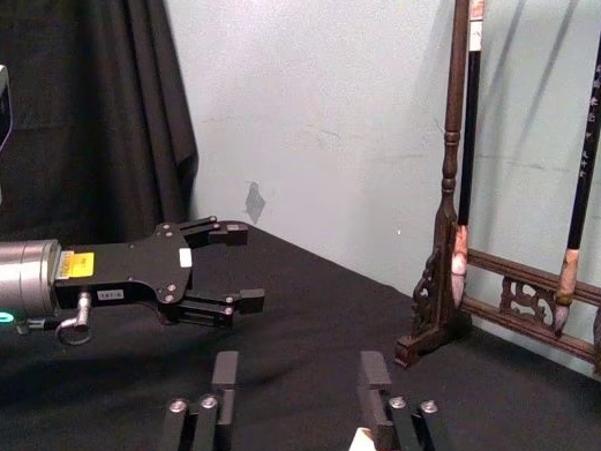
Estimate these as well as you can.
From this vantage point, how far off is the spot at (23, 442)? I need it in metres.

That's 0.337 m.

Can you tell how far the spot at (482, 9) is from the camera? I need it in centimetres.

32.4 cm or so.

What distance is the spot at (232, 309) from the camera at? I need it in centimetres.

31.9 cm.

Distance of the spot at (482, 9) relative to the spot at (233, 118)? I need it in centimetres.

Roughly 53.9 cm.

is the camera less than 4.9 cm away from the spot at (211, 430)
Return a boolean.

false

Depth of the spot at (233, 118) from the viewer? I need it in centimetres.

It's roughly 80.1 cm from the lens.

